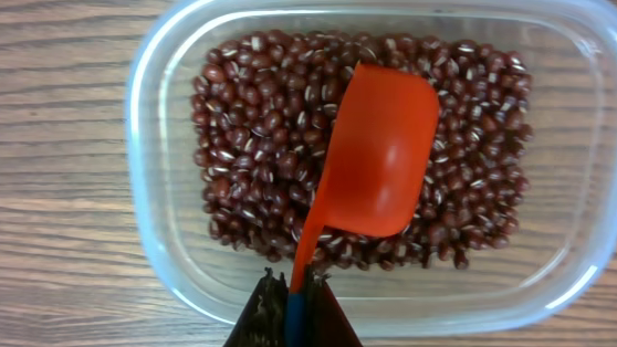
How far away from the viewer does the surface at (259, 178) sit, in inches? Roughly 5.8 in.
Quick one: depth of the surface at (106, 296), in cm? It's roughly 20.5 cm from the lens.
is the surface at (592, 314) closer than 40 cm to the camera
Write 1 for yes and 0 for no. 1
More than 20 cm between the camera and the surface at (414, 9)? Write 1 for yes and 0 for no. 0
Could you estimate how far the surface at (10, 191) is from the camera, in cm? About 18.6 cm.
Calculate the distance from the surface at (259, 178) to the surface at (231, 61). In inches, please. That's roughly 2.0 in.
